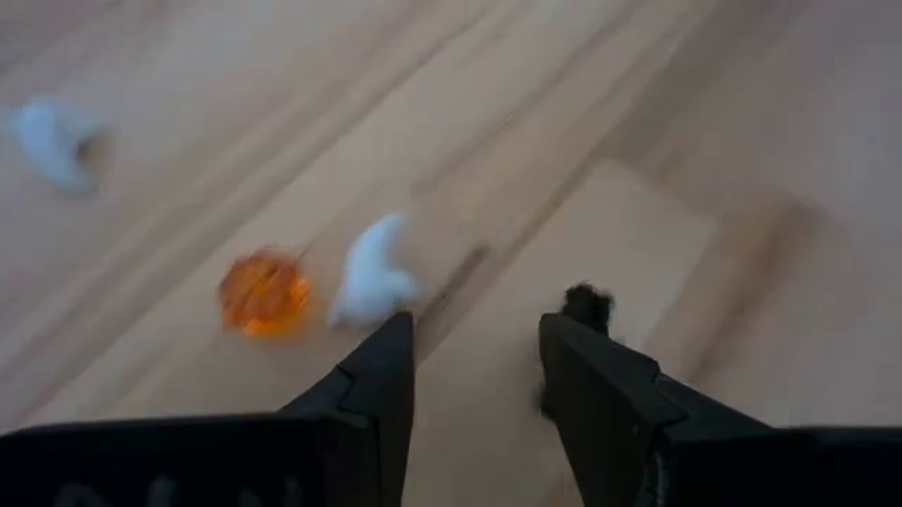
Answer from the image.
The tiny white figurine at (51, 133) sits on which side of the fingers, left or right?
left
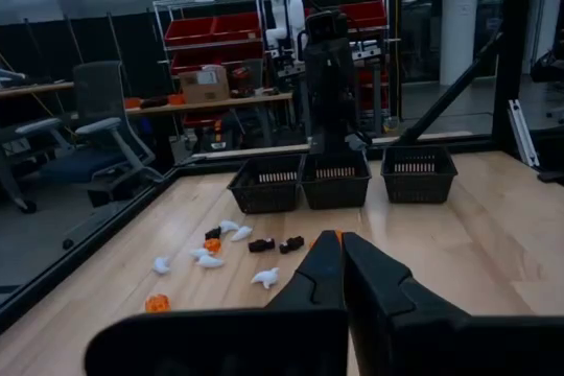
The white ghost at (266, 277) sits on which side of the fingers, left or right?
left
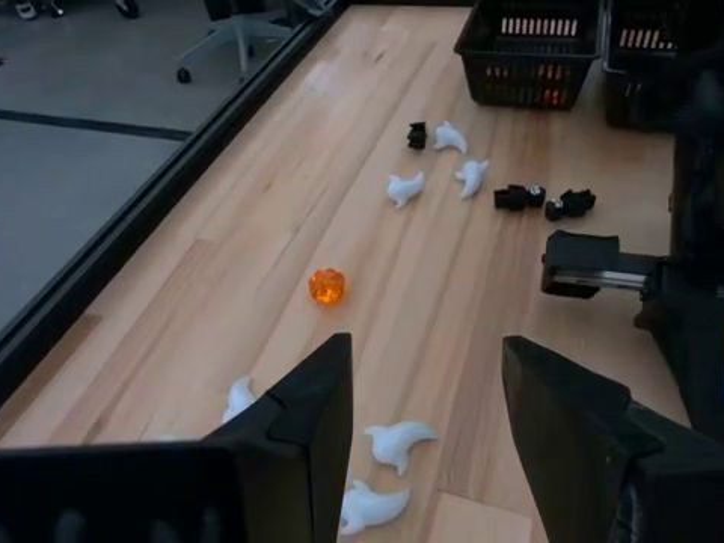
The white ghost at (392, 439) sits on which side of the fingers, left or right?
left
